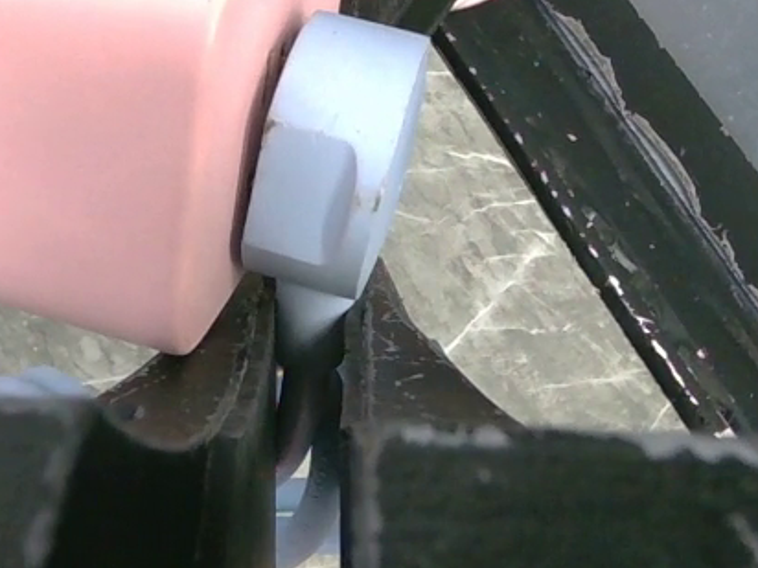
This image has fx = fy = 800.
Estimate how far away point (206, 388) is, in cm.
8.4
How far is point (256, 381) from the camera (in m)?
0.088
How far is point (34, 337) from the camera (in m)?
0.291
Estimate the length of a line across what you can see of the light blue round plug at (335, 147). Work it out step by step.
Actual size: about 3.8 cm
Edges: (297, 303), (367, 23)
Size in pixels = sqrt((367 - 297)^2 + (303 - 23)^2) = 289 px
